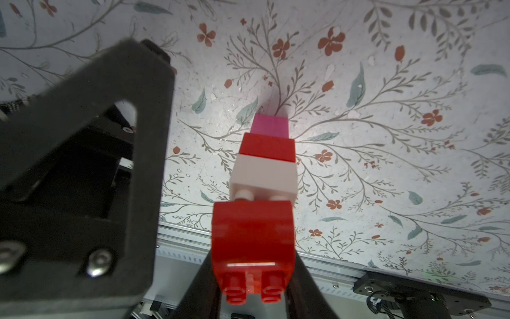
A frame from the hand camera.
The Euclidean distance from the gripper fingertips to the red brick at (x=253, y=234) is 34 mm.
